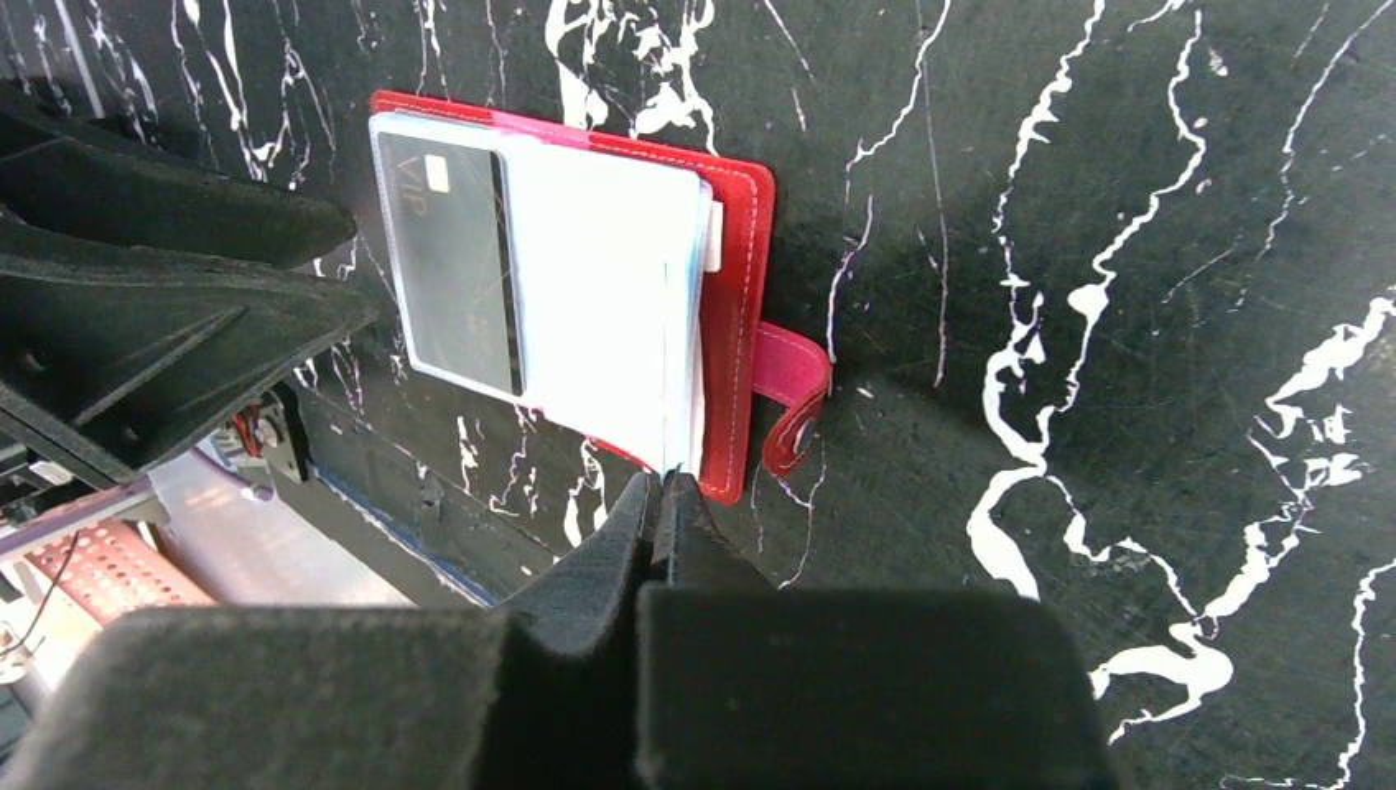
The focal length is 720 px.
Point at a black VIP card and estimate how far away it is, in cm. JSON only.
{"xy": [443, 180], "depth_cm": 22.7}
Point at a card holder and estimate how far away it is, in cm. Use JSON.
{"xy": [763, 361], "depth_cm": 19.7}
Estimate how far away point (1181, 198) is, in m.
0.130
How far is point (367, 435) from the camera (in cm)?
37.3
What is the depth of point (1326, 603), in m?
0.143
